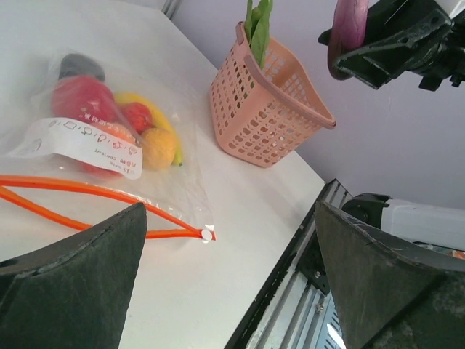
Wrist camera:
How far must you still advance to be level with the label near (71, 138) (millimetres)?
129 millimetres along the approach axis.
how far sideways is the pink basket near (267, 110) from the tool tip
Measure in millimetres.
59 millimetres to the right, approximately.
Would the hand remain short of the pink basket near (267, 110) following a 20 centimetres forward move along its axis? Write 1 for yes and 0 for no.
1
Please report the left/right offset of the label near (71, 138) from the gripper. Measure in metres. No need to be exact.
It's 0.16 metres to the left.
